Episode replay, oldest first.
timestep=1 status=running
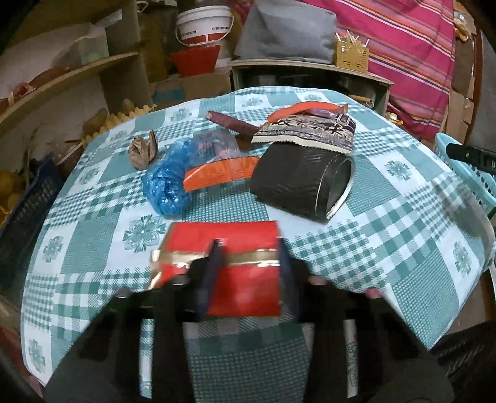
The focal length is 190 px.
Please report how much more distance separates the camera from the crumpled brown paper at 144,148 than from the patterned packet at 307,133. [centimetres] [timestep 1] approximately 6.9 cm
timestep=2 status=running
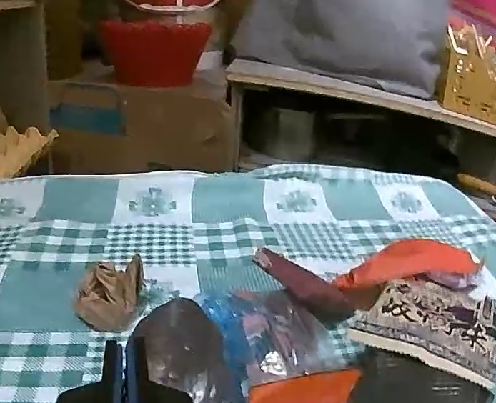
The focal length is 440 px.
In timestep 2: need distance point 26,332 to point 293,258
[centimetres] approximately 23.3 cm
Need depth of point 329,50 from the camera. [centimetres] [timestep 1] approximately 61.4 cm
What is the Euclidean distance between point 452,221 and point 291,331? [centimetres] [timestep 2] approximately 35.3 cm
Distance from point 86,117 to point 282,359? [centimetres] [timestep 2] approximately 68.1 cm
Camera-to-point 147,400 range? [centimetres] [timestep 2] approximately 8.7 cm
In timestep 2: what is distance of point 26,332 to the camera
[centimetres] approximately 26.2 cm
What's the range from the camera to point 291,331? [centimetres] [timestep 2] approximately 26.6 cm
